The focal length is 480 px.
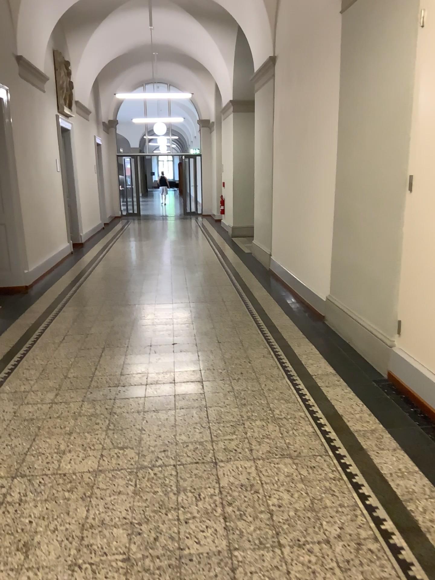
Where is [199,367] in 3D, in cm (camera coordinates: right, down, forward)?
(-15, 61, 372)

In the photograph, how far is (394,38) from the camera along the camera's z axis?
322cm

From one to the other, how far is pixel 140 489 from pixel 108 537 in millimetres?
311

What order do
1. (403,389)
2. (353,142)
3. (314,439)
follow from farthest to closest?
(353,142)
(403,389)
(314,439)

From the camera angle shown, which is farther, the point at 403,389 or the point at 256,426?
the point at 403,389

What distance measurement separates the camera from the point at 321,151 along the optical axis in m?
4.73

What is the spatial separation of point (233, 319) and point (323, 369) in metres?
1.43

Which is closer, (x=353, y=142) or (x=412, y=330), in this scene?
(x=412, y=330)

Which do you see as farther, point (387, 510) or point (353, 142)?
point (353, 142)

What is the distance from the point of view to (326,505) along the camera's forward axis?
7.09 feet

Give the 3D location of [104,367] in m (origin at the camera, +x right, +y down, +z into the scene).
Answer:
(-0.89, 0.61, 3.73)

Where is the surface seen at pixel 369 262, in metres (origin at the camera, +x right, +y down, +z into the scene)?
(1.19, -0.20, 3.79)

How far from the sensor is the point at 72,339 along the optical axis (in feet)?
14.3

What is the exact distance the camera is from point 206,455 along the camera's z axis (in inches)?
100

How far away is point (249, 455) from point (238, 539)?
60 centimetres

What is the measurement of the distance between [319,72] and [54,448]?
158 inches

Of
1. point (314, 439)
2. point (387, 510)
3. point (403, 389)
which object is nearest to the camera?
point (387, 510)

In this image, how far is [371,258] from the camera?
3.74 meters

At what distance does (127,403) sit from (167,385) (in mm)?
364

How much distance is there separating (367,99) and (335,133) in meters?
0.72

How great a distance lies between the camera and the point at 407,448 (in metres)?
2.58

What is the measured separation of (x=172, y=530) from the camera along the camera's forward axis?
2.02 m

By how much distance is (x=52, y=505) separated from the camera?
86.0 inches
